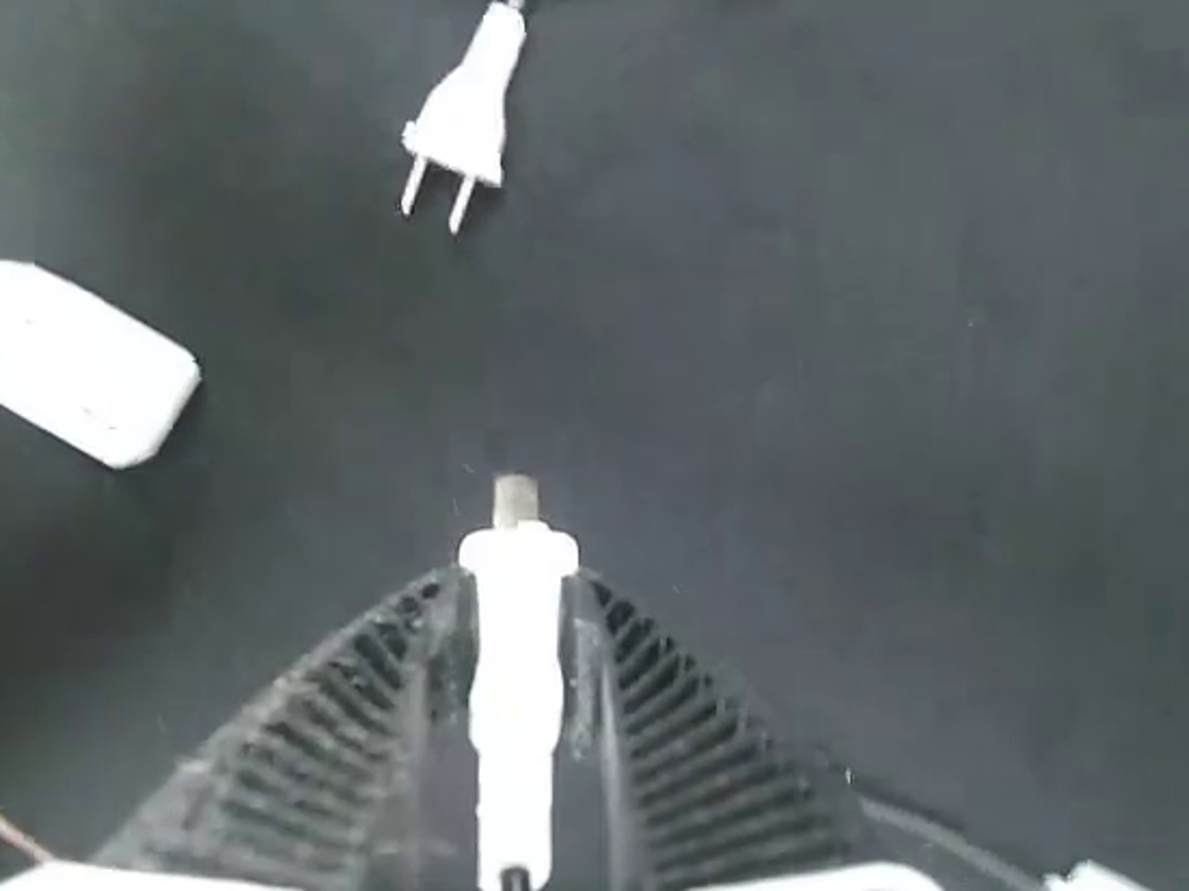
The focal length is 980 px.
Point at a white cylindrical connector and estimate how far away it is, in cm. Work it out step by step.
Position in the image: (523, 561)
Endpoints: (518, 521), (518, 866)
Size in pixels = 866 - 521 = 345 px
True size ~ 4.3 cm
Depth = focal length * true size / size in pixels = 980 * 4.3 / 345 = 12.2 cm
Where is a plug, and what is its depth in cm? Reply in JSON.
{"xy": [454, 134], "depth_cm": 23.4}
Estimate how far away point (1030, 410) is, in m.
0.256
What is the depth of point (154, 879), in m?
0.075
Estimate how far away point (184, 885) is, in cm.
7.4
